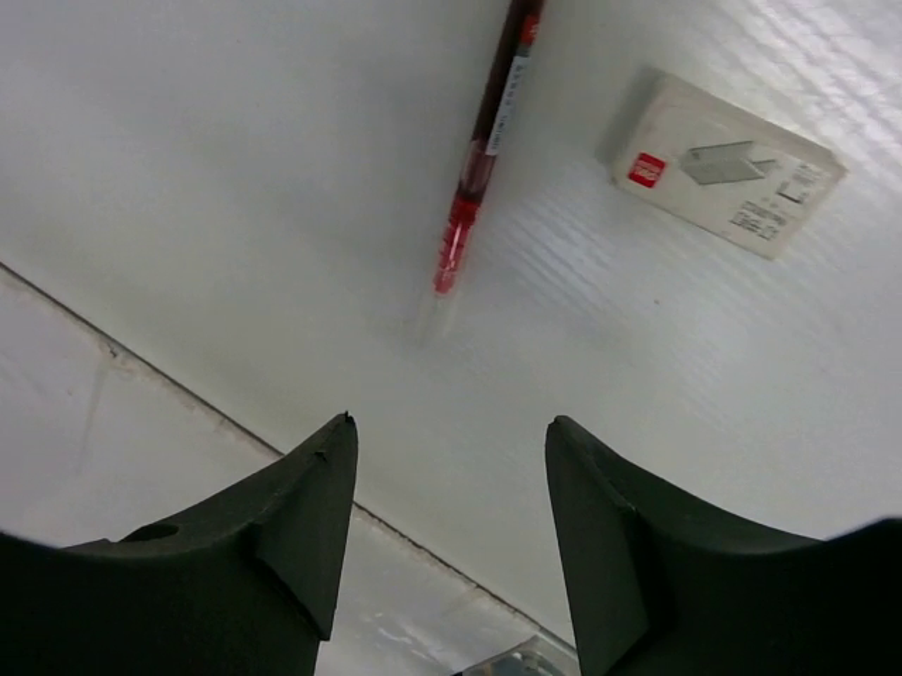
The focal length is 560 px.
1. Going sideways from the right border of the picture to the red pen located at [479, 141], would the path cross the whitish eraser located at [726, 162]'s horizontal position?
yes
2. A point further along the ray from the red pen located at [479, 141] past the whitish eraser located at [726, 162] lies on which side of the whitish eraser located at [726, 162], left or right?
right
